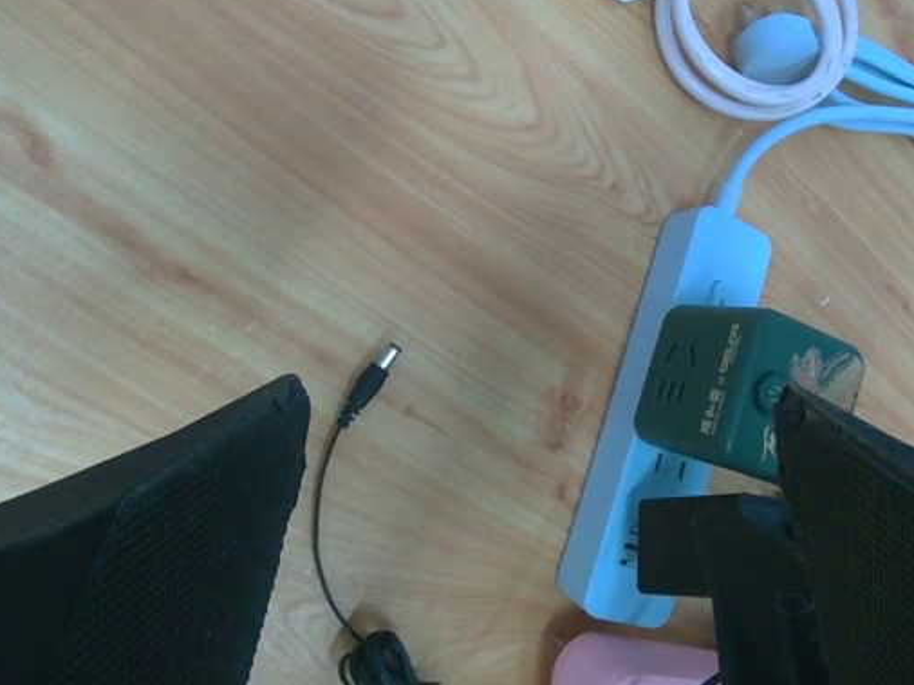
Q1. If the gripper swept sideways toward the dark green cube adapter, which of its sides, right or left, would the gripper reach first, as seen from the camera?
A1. left

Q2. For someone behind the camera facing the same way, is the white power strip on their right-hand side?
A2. yes

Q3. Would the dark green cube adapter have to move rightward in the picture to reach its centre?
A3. no

